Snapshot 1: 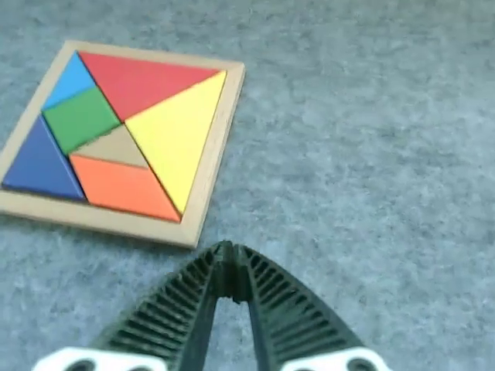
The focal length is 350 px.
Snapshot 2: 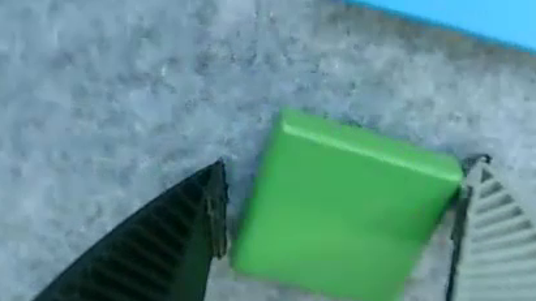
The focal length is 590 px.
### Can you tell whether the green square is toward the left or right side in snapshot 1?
left

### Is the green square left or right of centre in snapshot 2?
right

